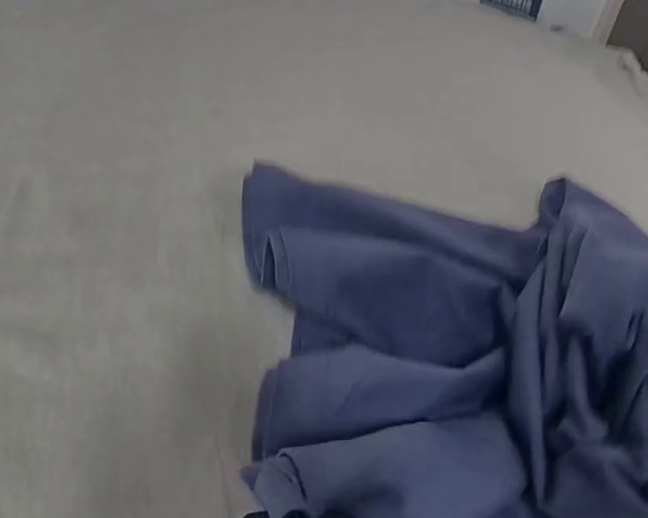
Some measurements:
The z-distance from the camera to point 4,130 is 298 mm.
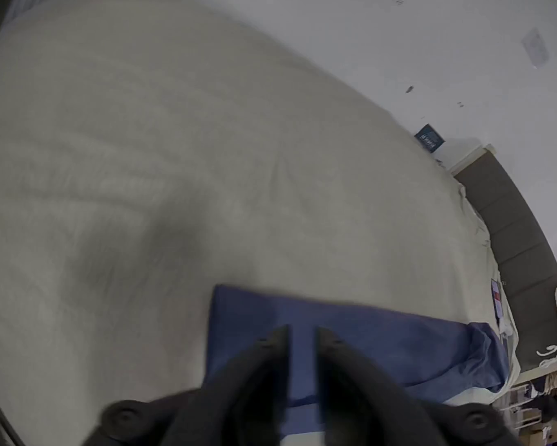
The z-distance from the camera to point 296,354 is 183 mm.
